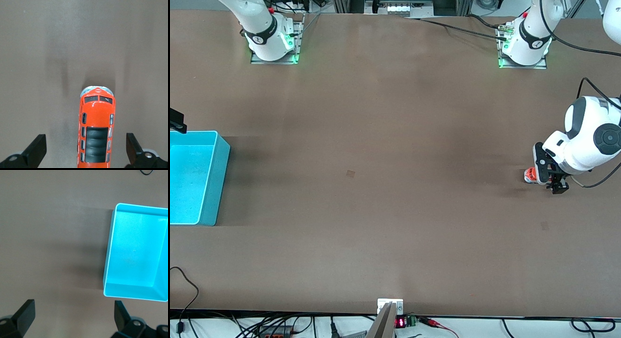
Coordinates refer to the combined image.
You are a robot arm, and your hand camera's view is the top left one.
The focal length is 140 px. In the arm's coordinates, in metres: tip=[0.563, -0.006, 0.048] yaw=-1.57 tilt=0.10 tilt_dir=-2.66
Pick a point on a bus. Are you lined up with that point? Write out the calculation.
Bus: at (96, 127)
Where the gripper would land: (86, 136)
Error right in the image ~ 0.012 m
Error up in the image ~ 0.011 m
Image right, in the arm's axes = (cos(yaw), sin(yaw)) = (cos(-1.57), sin(-1.57)) = (0.001, -1.000)
Image up, in the arm's axes = (-sin(yaw), cos(yaw)) = (1.000, 0.001)
Move = error right * image right + error up * image up = 0.012 * (0.001, -1.000) + 0.011 * (1.000, 0.001) = (0.011, -0.012) m
New position = tip + move = (0.563, -0.006) + (0.011, -0.012) = (0.574, -0.018) m
Length of the move = sqrt(0.011**2 + (-0.012)**2) = 0.016 m
Lined up (within 0.02 m)? 0.016 < 0.02, so yes
